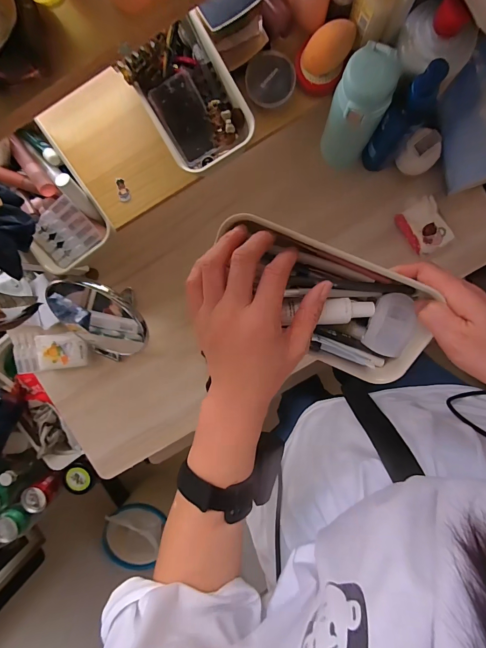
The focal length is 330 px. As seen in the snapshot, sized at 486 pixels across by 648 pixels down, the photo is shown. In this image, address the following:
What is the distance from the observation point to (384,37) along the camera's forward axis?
0.36m

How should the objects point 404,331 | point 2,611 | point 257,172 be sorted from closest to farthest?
point 404,331
point 257,172
point 2,611

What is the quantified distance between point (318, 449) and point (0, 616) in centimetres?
88.7

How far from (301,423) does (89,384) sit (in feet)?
1.16

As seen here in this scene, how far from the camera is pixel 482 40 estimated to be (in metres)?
0.42

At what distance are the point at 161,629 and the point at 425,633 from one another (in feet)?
0.59

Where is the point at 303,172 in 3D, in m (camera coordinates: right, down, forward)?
(0.095, -0.236, 0.520)

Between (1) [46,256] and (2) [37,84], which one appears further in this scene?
(1) [46,256]

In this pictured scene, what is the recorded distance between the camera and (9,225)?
0.35 meters

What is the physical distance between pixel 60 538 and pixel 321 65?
1203 mm

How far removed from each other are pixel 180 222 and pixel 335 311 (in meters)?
0.34

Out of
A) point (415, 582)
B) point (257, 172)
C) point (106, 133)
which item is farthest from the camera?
point (257, 172)

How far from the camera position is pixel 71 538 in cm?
96.0

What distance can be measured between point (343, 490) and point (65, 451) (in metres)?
0.66

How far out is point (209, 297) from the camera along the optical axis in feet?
0.84

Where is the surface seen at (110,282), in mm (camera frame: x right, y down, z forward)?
(-221, -69, 558)

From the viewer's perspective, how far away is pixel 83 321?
2.705 feet

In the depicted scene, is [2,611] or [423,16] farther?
[2,611]

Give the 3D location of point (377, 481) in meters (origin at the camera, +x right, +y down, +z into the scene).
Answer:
(0.129, 0.151, 0.313)

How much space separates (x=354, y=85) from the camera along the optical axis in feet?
1.11

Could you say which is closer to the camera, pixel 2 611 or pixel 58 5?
pixel 58 5

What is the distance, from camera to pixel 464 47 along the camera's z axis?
35.2 cm

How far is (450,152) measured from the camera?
45.4 centimetres
